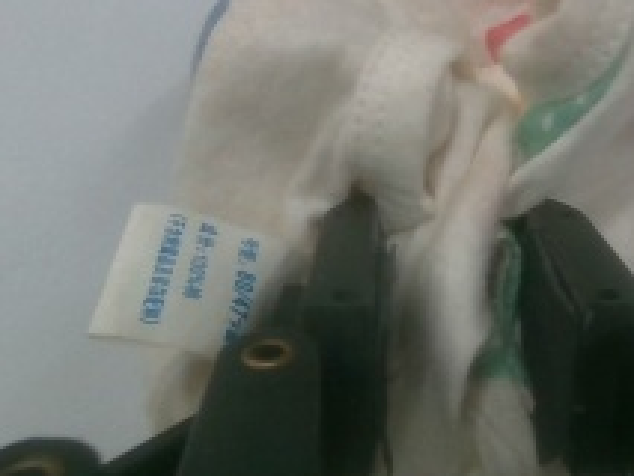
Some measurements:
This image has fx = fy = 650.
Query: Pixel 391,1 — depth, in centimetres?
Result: 9.4cm
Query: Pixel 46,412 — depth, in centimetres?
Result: 13.2cm
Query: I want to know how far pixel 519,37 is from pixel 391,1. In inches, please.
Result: 0.8in
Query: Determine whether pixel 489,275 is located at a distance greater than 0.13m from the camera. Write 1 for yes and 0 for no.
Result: 0
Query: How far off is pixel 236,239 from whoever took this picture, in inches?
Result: 3.7in
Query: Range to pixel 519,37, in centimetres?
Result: 9.0cm
